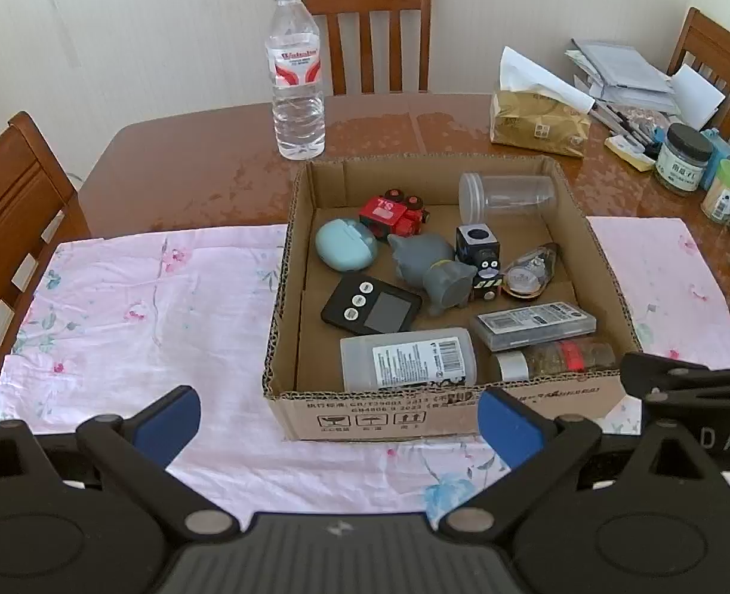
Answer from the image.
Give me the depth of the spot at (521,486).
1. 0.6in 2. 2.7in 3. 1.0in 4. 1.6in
2. 2.7in
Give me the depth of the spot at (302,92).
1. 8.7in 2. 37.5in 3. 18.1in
3. 18.1in
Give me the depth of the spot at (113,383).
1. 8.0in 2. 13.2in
2. 13.2in
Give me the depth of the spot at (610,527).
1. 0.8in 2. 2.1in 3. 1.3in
2. 2.1in
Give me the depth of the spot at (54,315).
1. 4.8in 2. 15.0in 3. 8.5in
2. 15.0in
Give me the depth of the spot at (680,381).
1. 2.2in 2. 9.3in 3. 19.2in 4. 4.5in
4. 4.5in
